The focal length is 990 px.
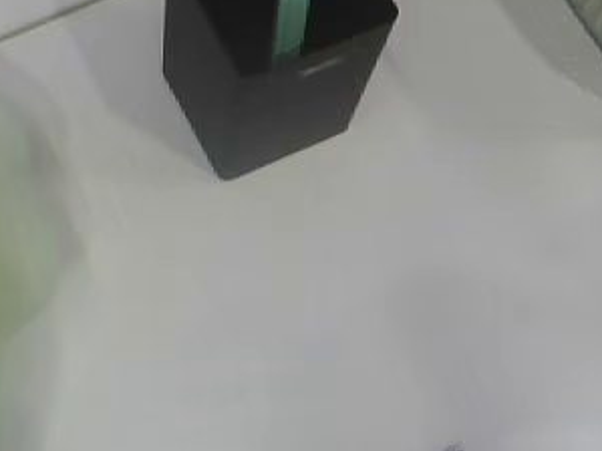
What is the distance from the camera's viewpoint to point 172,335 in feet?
1.524

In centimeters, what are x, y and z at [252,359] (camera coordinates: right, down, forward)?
(-2.3, 6.3, 46.6)

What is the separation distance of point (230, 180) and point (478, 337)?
0.142 m

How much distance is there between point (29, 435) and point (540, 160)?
29.0 cm

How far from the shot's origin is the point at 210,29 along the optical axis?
0.411 meters

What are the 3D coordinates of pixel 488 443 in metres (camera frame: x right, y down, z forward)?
(0.086, 0.102, 0.469)

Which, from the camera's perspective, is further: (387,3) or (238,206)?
(238,206)

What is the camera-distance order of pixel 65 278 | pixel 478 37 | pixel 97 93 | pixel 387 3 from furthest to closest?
pixel 478 37, pixel 97 93, pixel 65 278, pixel 387 3

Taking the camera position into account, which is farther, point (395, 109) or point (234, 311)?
point (395, 109)

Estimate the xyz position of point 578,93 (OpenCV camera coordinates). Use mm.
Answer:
(142, -67, 545)

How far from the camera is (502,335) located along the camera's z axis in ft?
1.608

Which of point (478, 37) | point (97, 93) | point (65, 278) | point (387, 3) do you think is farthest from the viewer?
point (478, 37)

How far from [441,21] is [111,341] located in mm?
247

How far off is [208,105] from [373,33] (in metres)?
0.083

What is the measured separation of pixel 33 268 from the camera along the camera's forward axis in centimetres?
42.9

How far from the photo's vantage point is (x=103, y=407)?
17.59 inches

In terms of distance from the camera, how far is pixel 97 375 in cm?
45.2

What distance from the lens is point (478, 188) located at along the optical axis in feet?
1.696

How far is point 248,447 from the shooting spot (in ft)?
1.478

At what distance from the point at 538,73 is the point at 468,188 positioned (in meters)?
0.078

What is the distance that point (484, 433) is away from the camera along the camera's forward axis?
1.544 feet

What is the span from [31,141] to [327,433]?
205mm
